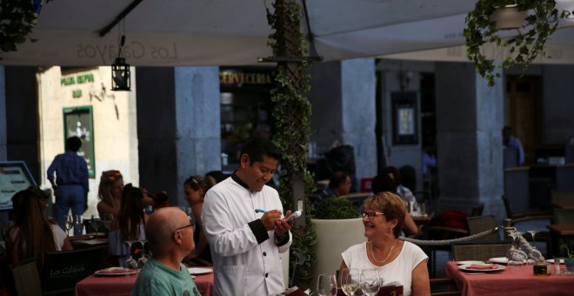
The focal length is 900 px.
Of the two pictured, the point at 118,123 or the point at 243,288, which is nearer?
the point at 243,288

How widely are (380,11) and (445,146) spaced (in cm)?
849

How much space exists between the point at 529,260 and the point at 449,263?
1.91 ft

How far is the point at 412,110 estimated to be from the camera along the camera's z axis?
26984 mm

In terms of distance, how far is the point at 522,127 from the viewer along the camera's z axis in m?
26.1

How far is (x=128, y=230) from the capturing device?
8.09m

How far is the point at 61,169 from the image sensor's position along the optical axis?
13188mm

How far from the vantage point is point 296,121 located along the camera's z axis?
6.63 meters

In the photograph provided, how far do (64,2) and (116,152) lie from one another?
38.2 feet

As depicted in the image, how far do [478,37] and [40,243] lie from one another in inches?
146

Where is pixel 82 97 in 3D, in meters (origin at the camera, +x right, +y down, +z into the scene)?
(-4.72, -1.17, 20.73)

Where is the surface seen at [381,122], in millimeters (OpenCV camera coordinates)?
(2730, -742, 26031)

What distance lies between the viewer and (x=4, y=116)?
11508 millimetres

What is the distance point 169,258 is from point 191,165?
9457 mm

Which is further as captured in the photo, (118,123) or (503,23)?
(118,123)

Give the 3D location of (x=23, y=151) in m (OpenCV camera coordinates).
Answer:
(-5.51, 0.06, 18.83)

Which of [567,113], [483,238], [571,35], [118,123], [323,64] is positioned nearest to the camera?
[483,238]

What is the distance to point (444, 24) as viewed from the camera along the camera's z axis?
323 inches

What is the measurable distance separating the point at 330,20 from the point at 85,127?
510 inches

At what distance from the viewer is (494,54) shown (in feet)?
31.5

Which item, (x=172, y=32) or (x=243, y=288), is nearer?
(x=243, y=288)

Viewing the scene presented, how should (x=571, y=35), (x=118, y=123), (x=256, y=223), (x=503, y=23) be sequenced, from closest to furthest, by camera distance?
(x=256, y=223)
(x=503, y=23)
(x=571, y=35)
(x=118, y=123)

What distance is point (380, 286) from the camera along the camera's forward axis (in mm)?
4703
